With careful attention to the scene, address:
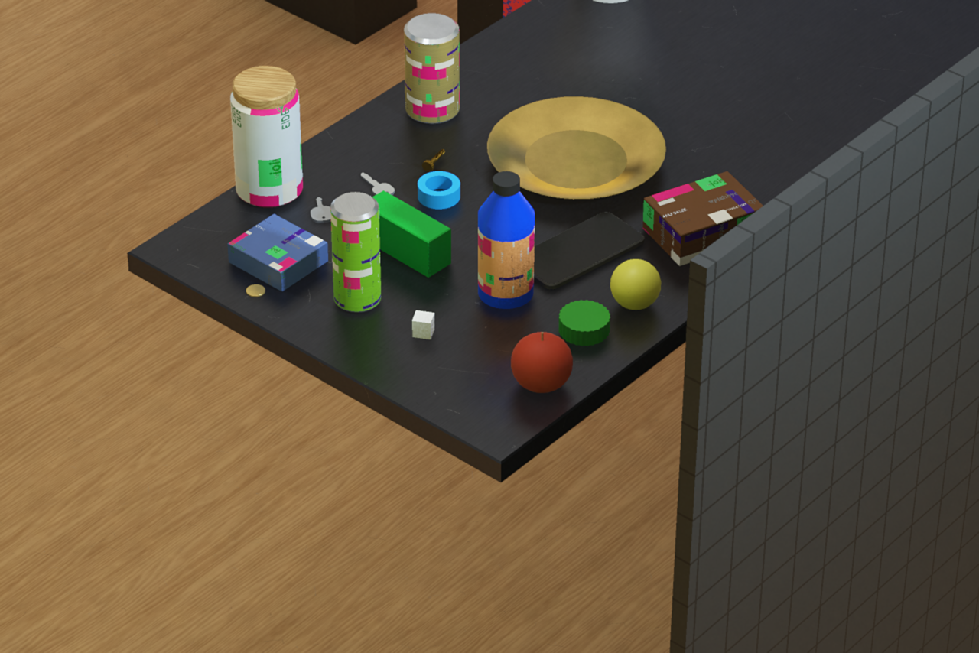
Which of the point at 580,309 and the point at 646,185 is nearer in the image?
the point at 580,309

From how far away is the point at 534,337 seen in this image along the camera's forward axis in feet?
10.864

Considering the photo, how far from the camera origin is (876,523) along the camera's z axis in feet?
11.191

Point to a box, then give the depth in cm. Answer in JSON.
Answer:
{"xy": [278, 252], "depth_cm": 348.5}

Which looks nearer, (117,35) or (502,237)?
(502,237)

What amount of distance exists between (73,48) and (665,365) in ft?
4.447

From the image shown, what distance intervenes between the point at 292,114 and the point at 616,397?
1310 millimetres

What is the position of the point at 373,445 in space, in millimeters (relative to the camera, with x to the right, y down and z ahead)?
(-175, 179, 4632)

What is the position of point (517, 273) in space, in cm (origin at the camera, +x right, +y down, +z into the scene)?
(3.1, -5.9, 342.2)

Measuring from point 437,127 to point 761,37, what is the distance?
17.87 inches

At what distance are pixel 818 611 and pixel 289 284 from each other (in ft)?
2.287

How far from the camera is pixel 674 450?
182.03 inches

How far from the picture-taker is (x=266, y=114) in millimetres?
3513

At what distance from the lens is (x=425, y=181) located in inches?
142.11

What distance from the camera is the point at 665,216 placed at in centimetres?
351.3

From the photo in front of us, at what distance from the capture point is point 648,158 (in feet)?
11.989

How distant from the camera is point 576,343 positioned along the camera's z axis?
3397 mm

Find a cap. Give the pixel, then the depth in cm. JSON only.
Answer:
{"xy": [584, 323], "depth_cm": 339.7}

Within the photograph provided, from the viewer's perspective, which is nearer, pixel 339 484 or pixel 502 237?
pixel 502 237
